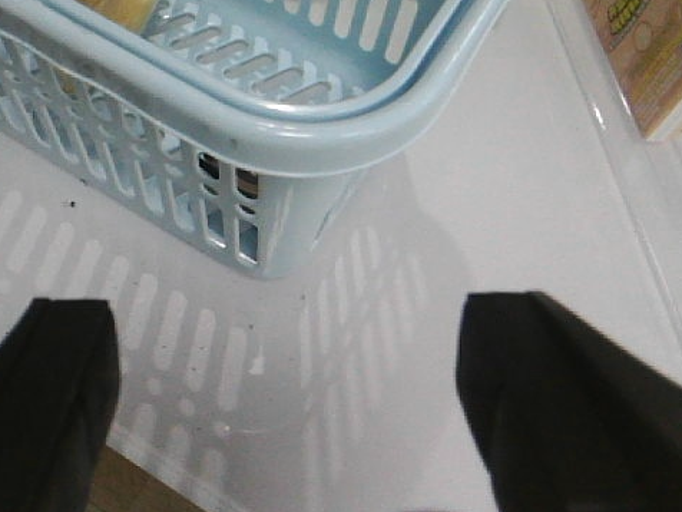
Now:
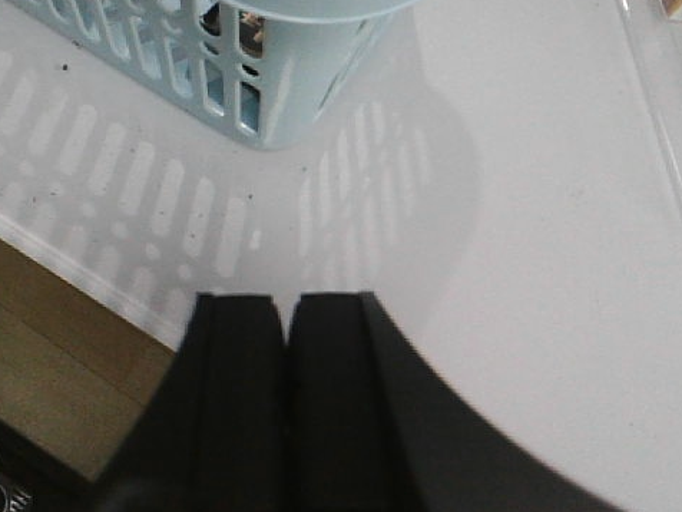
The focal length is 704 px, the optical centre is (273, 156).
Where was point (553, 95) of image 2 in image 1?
[541, 217]
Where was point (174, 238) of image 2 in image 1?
[176, 372]
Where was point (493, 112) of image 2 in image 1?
[484, 235]
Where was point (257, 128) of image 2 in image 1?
[256, 259]
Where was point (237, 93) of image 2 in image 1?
[236, 229]
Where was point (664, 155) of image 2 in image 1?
[653, 274]
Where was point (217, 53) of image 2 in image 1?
[216, 194]
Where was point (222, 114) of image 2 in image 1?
[222, 245]
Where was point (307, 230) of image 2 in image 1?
[308, 359]
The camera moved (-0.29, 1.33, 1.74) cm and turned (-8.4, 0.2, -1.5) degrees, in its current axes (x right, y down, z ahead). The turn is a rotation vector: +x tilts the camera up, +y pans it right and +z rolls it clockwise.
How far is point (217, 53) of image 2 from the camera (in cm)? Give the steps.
Same point in image 1: (216, 194)
Lens distortion: small
With the camera's turn undone = (216, 194) rotated by (8.4, -0.2, 1.5) degrees = (214, 89)
Parallax in y = 89 − 53 = 36 px
Pixels from centre = 89 − 156 = -67 px
Depth = (focal length × move down − pixels from centre × move ahead) / parallax = (704 × 1.33 − (-67) × 1.74) / 36 = (936.32 − (-116.58)) / 36 = 1052.9 / 36 = 29.2 cm
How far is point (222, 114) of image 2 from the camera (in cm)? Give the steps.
Same point in image 1: (222, 245)
Lens distortion: small
With the camera's turn undone = (222, 245) rotated by (8.4, -0.2, 1.5) degrees = (219, 140)
Parallax in y = 140 − 114 = 26 px
Pixels from centre = 140 − 156 = -16 px
Depth = (focal length × move down − pixels from centre × move ahead) / parallax = (704 × 1.33 − (-16) × 1.74) / 26 = (936.32 − (-27.84)) / 26 = 964.16 / 26 = 37.1 cm
